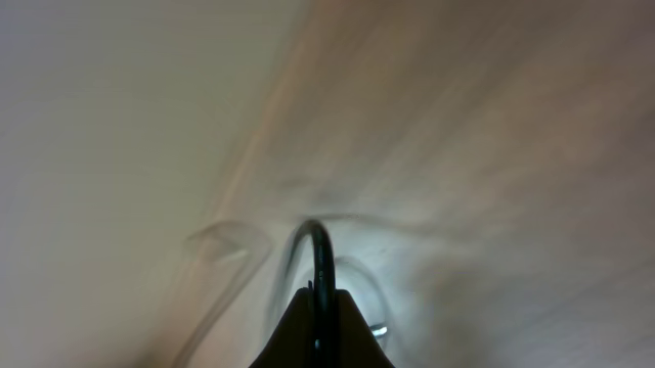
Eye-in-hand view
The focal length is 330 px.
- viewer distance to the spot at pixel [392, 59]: 15.3 inches
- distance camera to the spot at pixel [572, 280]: 11.5 inches
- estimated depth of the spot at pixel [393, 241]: 15.8 inches
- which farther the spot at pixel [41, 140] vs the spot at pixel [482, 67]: the spot at pixel [41, 140]
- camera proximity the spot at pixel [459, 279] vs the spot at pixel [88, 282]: the spot at pixel [459, 279]
